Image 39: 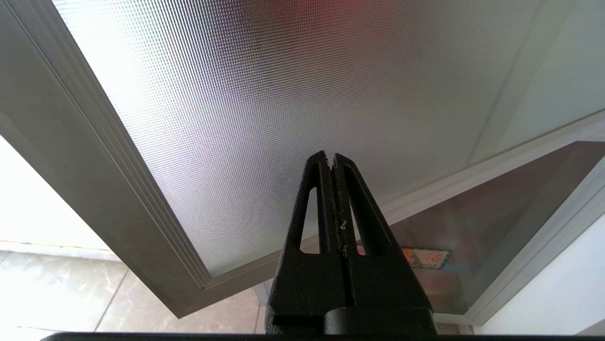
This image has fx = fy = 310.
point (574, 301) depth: 56.7 cm
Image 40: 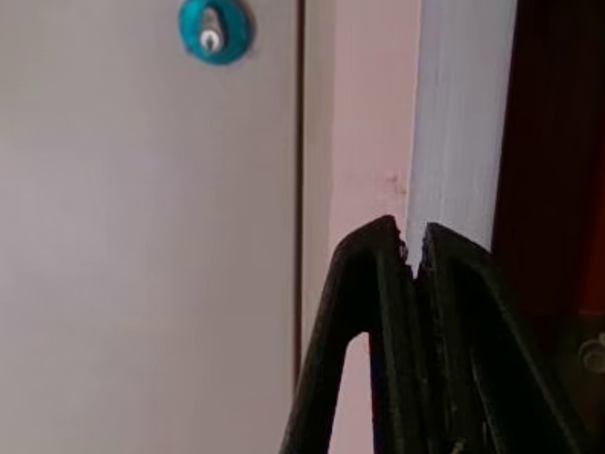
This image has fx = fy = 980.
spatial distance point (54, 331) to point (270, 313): 19.9 cm
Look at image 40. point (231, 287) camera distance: 76.3 cm
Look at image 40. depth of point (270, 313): 76.1 cm
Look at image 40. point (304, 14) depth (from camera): 65.4 cm
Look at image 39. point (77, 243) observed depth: 128.5 cm
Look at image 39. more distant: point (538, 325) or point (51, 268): point (51, 268)
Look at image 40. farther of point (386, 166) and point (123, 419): point (123, 419)
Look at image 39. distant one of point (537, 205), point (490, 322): point (490, 322)
